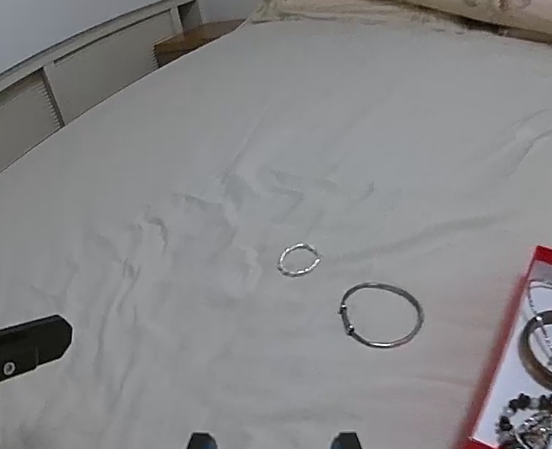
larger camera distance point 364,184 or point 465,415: point 364,184
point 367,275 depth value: 38.8 centimeters
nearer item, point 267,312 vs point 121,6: point 267,312
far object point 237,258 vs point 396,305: point 237,258
